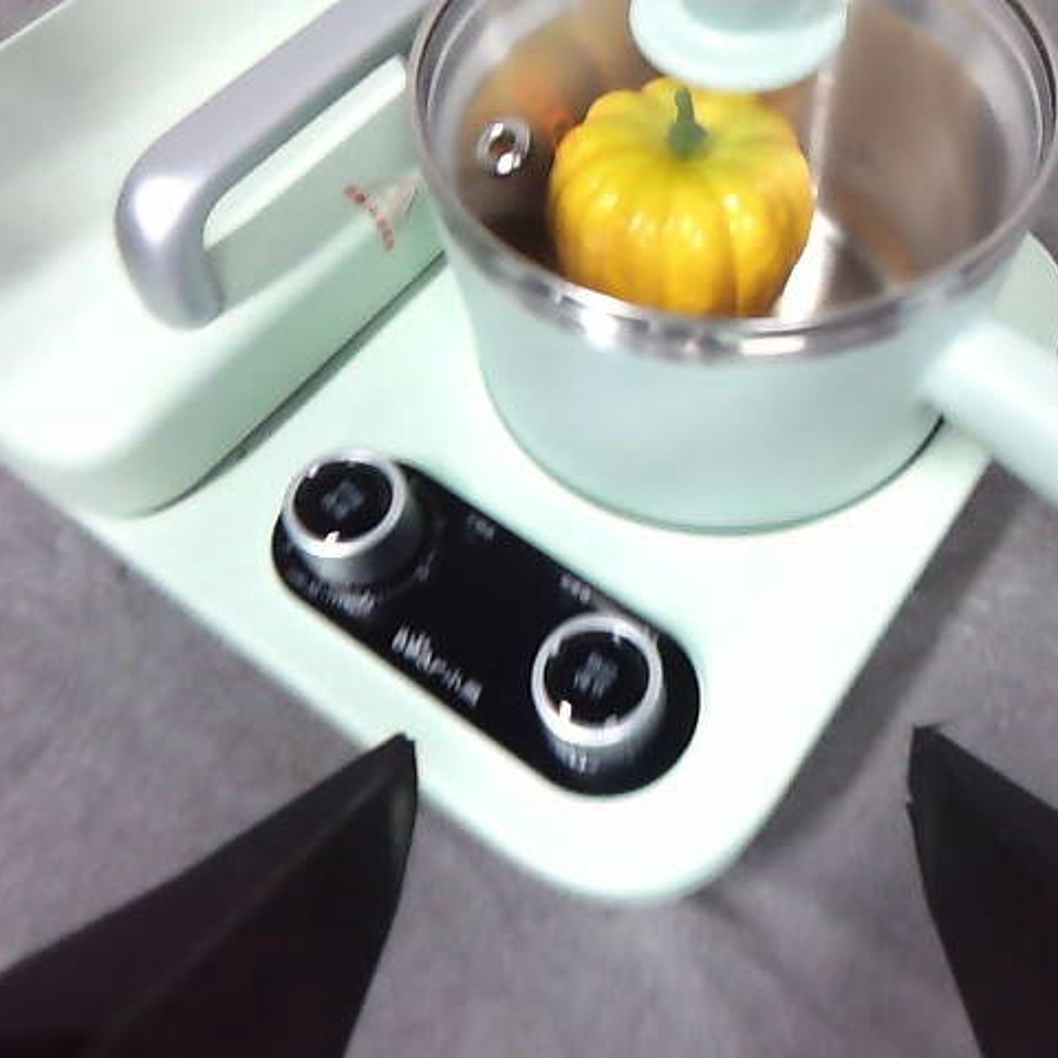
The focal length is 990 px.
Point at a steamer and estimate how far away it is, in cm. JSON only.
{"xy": [708, 422], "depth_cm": 23.6}
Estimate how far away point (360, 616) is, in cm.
27.2
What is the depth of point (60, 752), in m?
0.31
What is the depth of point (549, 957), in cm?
28.4
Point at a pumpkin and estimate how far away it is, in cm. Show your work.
Pixel: (679, 197)
Endpoints: (551, 169), (811, 225)
Size in the image = sqrt((811 - 551)^2 + (225 - 169)^2) = 266 px
Physical size ≈ 7.8 cm
Distance = focal length * physical size / size in the image = 990 * 7.8 / 266 = 29.0 cm
